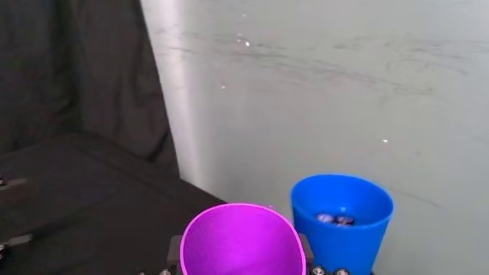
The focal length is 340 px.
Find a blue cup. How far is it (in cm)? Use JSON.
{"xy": [348, 247], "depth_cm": 19.5}
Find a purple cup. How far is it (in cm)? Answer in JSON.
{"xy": [242, 253], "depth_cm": 17.3}
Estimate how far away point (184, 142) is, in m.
1.059
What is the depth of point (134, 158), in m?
0.675
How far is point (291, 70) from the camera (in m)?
0.681
